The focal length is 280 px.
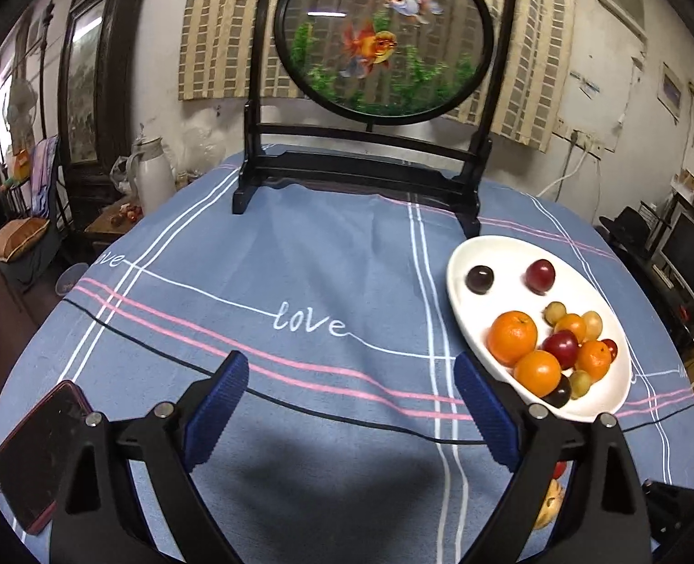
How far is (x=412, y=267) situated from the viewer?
29.7 centimetres

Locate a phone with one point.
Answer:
(37, 455)

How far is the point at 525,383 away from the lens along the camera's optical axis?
0.539 ft

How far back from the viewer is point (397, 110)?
32.9 cm

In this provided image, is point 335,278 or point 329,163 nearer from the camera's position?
point 335,278

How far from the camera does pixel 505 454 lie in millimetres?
61

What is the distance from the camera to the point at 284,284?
255 millimetres

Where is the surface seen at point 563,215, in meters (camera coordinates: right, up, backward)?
(0.489, 0.146, -0.478)

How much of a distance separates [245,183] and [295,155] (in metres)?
0.086

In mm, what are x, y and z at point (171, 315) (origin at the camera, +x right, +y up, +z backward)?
(-151, -30, -206)

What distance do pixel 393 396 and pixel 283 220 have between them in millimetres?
249

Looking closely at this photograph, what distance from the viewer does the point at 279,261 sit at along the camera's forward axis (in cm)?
28.1

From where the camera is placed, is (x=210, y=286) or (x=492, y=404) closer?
(x=492, y=404)

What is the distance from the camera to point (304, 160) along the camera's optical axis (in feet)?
1.270

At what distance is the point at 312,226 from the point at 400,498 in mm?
294

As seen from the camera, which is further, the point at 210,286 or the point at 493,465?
the point at 210,286

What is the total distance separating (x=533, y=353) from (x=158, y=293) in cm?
32.5

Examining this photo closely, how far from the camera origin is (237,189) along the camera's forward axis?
0.353m
